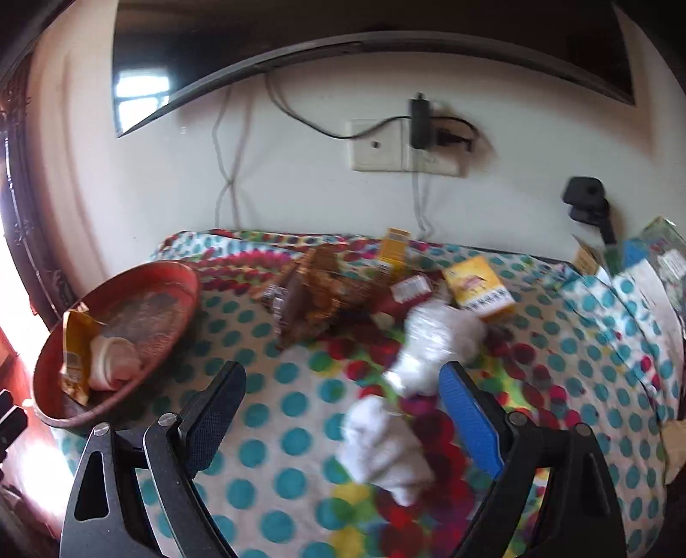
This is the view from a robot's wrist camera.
The depth of the point at (390, 373) is 0.202 metres.
The actual distance between the point at (411, 339) and the point at (390, 373) is close to 0.037 metres.
The camera sees the point at (411, 339) at a depth of 0.185 metres.
The distance from the camera to the point at (335, 204) is 0.442 metres.
The 3D distance between the point at (222, 353) and the point at (303, 308) comes to 0.103 metres.
The point at (363, 455) is at a depth of 0.130 metres.
